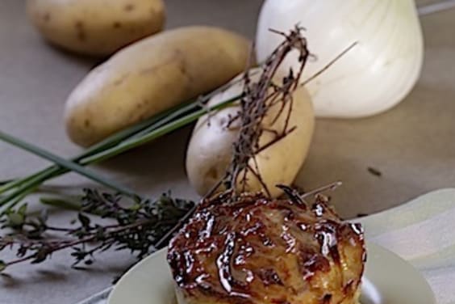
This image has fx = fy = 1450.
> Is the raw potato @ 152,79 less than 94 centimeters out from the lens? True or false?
true
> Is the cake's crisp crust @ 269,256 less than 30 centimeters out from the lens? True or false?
false
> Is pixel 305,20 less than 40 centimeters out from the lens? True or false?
false
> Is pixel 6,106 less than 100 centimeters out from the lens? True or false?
true
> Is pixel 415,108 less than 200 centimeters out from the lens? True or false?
true
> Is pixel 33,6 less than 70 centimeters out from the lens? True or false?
false
